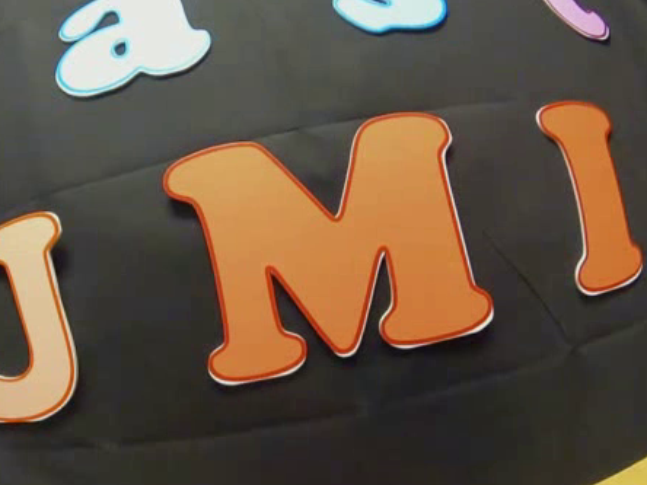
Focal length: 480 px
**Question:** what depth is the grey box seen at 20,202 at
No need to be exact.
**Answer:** The camera can't see the grey box from here.

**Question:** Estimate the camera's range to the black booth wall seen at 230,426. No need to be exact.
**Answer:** approx. 0.57 m

